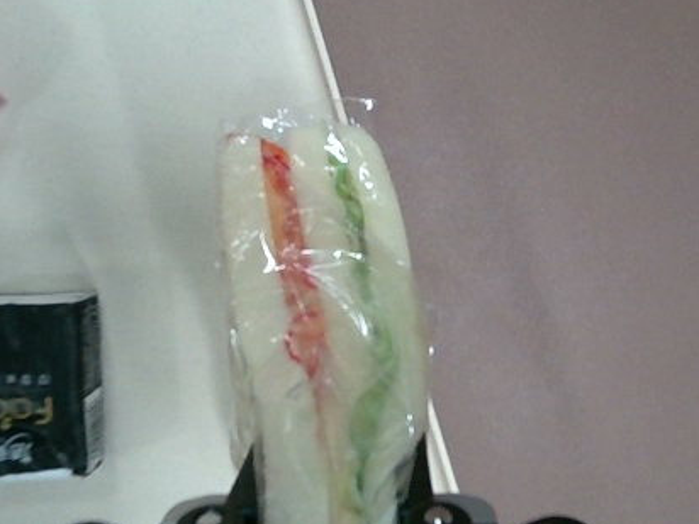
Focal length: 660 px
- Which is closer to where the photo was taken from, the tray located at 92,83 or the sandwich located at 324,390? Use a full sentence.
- Comparing the tray located at 92,83 and the sandwich located at 324,390, the smaller distance from the camera belongs to the sandwich.
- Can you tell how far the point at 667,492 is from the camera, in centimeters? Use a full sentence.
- The camera is separated from the point at 667,492 by 30.0 centimeters.
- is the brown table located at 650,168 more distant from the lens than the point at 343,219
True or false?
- true
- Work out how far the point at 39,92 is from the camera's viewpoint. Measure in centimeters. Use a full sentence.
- The point at 39,92 appears at a camera distance of 27.7 centimeters.
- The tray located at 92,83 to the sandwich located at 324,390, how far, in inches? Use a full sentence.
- The actual distance between the tray located at 92,83 and the sandwich located at 324,390 is close to 8.3 inches.
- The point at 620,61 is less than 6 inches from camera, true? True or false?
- false
